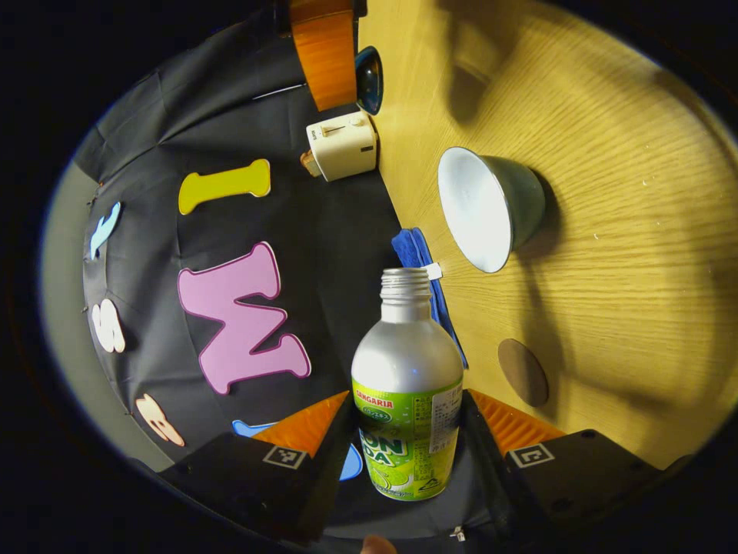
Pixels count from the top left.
Please tell me the depth of the surface at (x=283, y=348) as seen from the camera.
(A) 24.2 centimetres
(B) 48.8 centimetres
B
What is the true 3D distance from the surface at (x=344, y=111) to the surface at (x=442, y=379)?
(A) 113.0 centimetres
(B) 77.7 centimetres
B
What is the distance between the camera and the surface at (x=249, y=155)?
(A) 61.4 centimetres
(B) 102.7 centimetres
A
Where along the depth axis is the surface at (x=306, y=276), counting from the camera?
(A) 86.6 centimetres
(B) 55.2 centimetres
(C) 135.9 centimetres
B
